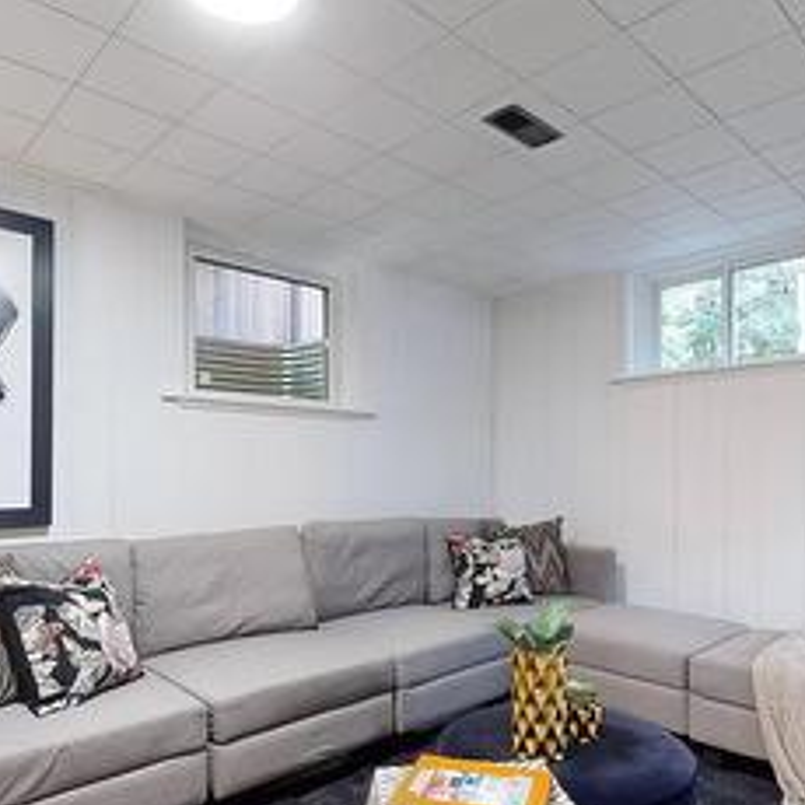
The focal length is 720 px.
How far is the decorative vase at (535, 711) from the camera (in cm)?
190.1
